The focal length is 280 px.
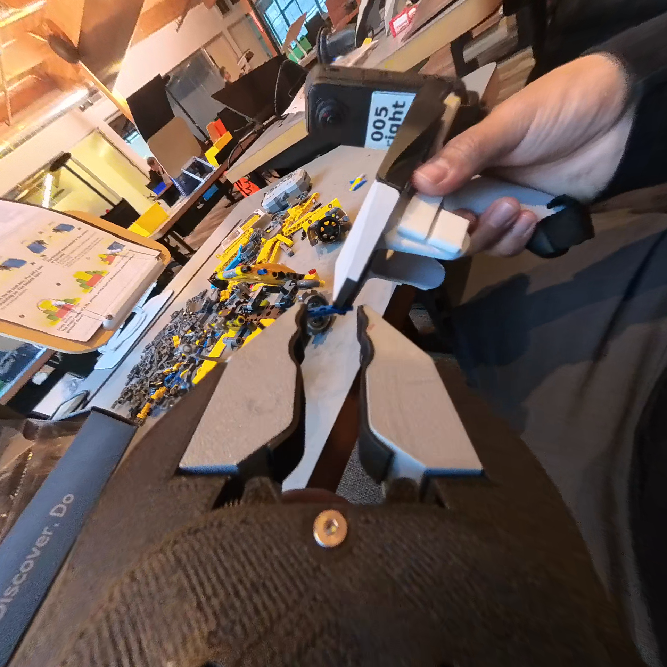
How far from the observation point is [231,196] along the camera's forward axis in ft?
15.80

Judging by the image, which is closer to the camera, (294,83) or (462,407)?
(462,407)

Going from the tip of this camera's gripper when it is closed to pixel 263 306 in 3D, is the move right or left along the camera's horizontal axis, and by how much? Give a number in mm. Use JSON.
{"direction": "left", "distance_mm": 73}

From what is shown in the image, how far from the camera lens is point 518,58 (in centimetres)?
154.2

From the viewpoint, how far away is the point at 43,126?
4.82 m

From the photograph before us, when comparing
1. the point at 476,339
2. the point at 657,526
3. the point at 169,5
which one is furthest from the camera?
the point at 169,5

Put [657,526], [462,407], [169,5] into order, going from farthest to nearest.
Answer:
[169,5]
[657,526]
[462,407]

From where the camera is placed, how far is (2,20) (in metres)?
3.59

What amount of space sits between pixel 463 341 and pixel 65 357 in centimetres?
211.3

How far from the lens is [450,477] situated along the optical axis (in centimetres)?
6.2

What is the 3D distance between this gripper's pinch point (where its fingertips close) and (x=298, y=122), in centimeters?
65.8

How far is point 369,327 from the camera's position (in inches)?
4.44

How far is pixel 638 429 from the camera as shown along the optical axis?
16.5 centimetres

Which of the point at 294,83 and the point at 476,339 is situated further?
the point at 294,83

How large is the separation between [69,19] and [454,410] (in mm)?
7513

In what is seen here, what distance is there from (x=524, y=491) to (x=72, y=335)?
2.163 feet

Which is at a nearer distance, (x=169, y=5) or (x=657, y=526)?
(x=657, y=526)

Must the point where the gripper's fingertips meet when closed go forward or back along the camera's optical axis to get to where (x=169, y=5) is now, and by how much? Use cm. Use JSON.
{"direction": "forward", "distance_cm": 475.3}

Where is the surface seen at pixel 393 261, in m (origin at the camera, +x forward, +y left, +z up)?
(0.176, -0.038, 0.045)

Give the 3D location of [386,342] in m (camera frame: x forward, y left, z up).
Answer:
(0.104, -0.020, -0.003)

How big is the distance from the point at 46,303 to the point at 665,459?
0.78 meters

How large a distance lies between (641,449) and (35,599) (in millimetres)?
483

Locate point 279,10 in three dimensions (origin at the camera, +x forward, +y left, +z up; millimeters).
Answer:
(4831, 933, 5575)

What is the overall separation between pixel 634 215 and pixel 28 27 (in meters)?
7.44

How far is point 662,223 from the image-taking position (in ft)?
0.75

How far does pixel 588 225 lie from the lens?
6.33 inches

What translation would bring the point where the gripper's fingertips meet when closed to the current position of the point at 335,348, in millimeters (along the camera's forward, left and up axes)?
(84, -2, -28)
